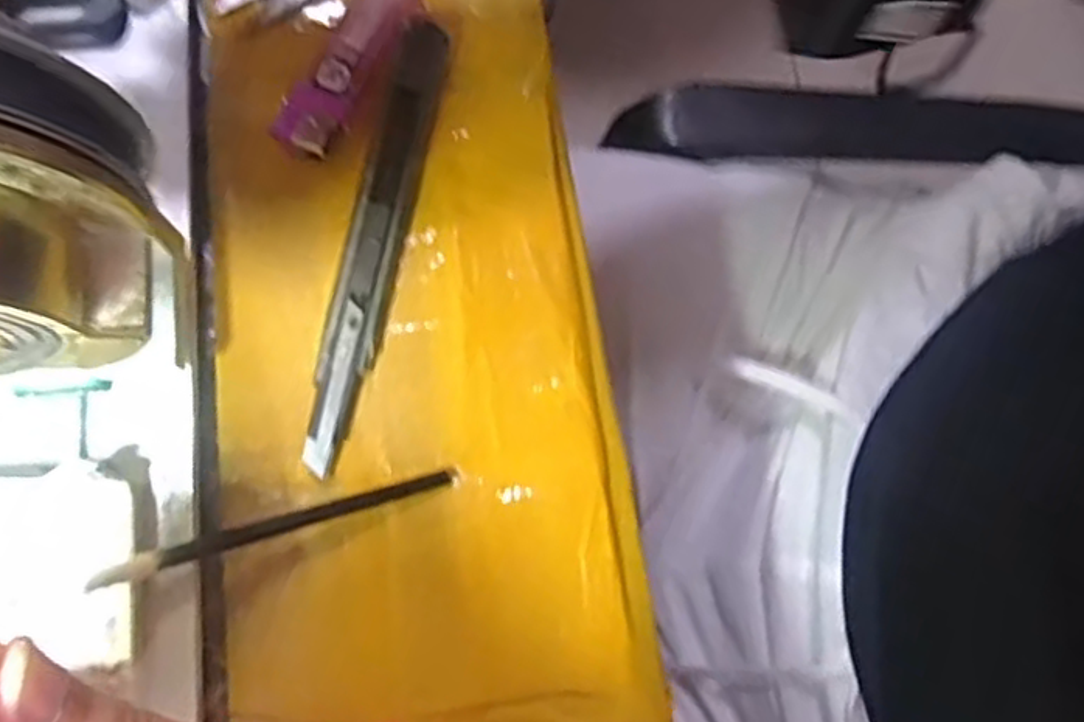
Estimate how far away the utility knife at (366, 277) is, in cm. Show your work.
Edge pixels: (430, 17), (316, 482)
Real size parallel to the image plane ≈ 16.1 cm
Size in the image = √((430 - 316)² + (482 - 17)²) = 479 px
Focal length ≈ 920 px
Distance = focal length · real size / size in the image = 920 · 16.1 / 479 = 30.9 cm
